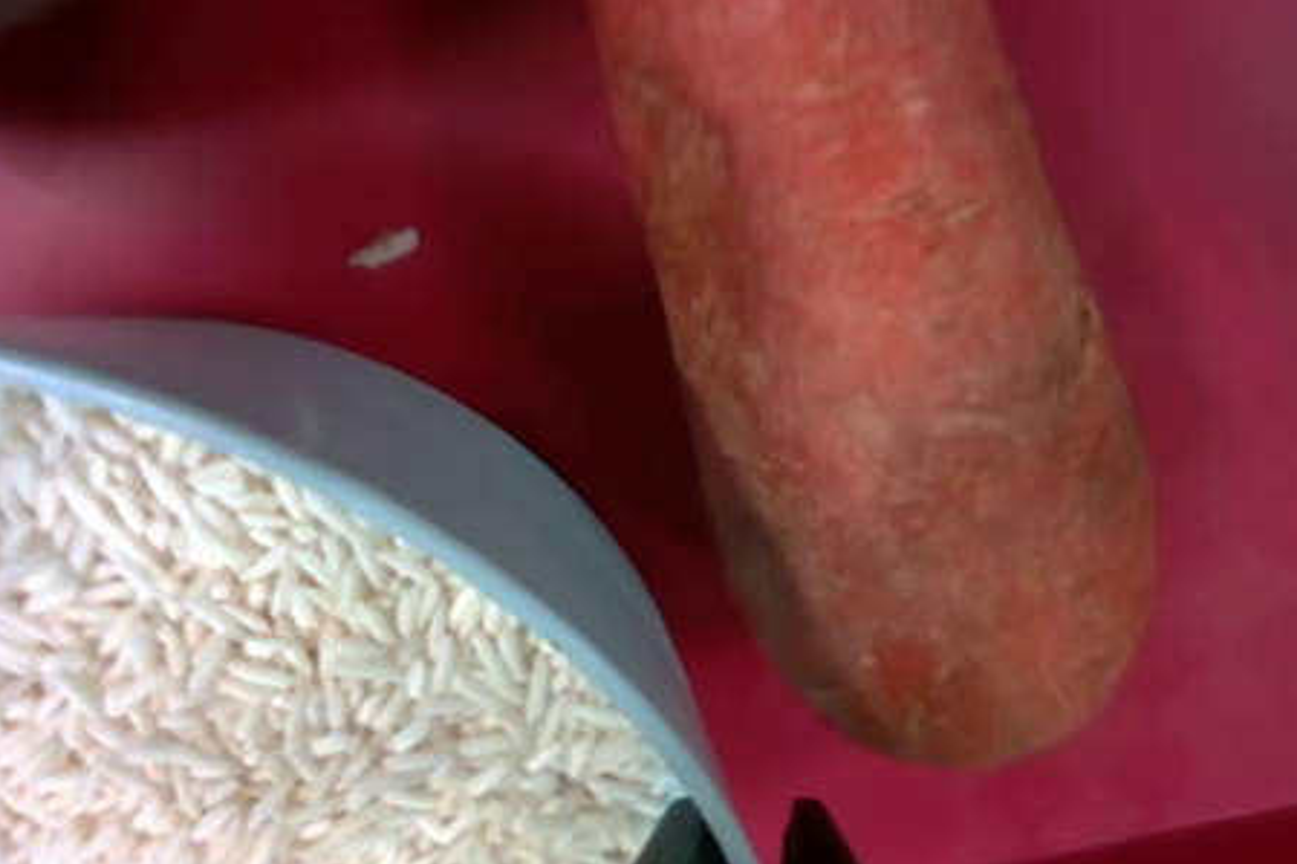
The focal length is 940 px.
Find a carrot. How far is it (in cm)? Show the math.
Pixel: (920, 443)
Edge pixels: (691, 402), (1092, 303)
Size in pixels = sqrt((1092 - 691)^2 + (402 - 303)^2) = 413 px
Physical size: about 3.1 cm
Depth = focal length * physical size / size in pixels = 940 * 3.1 / 413 = 7.1 cm
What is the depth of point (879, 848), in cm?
13.4
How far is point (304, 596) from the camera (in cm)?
9.4
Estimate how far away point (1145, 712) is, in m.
0.126
